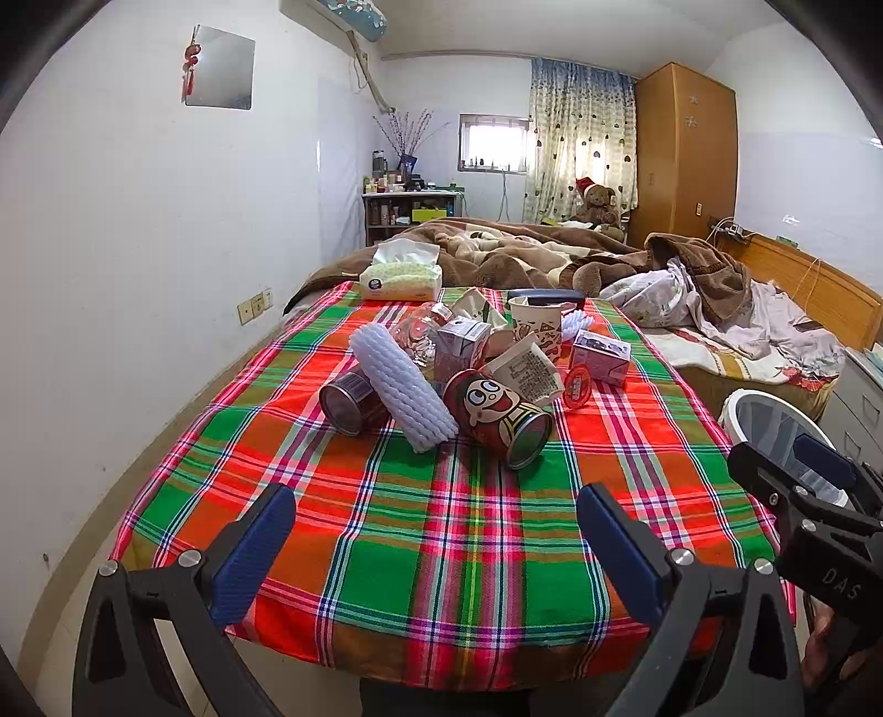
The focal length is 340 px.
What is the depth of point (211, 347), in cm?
110.4
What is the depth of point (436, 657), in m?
0.141
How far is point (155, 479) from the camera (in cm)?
21.7
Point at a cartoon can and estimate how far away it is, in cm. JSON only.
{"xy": [496, 416], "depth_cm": 24.6}
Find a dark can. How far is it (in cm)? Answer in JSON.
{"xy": [350, 399], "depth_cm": 26.5}
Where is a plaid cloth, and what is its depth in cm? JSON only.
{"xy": [453, 529], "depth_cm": 20.8}
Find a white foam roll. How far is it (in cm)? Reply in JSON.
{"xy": [402, 386], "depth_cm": 26.3}
